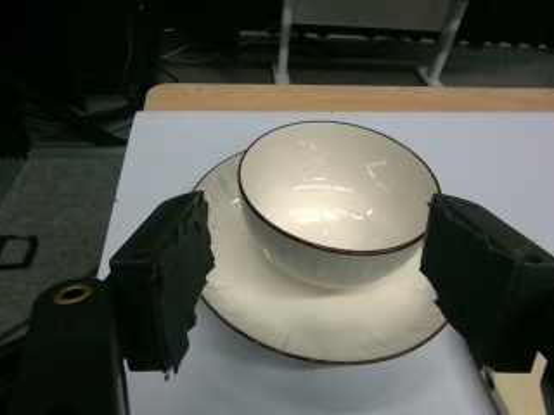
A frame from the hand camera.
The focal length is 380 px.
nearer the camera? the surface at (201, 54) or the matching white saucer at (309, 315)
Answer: The matching white saucer at (309, 315).
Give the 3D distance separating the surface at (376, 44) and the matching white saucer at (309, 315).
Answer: 7.1 feet.
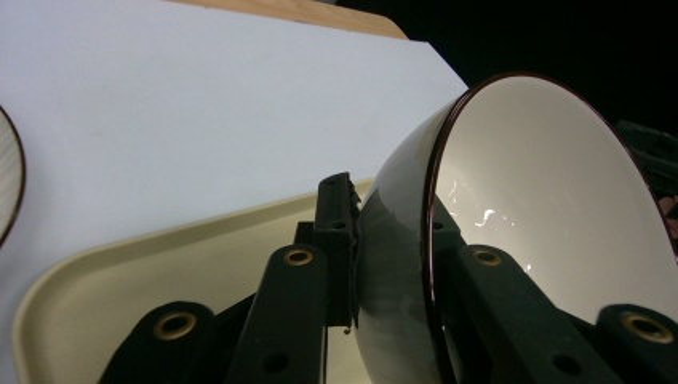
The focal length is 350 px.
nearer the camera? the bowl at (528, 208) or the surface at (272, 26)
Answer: The bowl at (528, 208).
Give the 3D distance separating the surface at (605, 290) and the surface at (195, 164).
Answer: 0.8 feet.
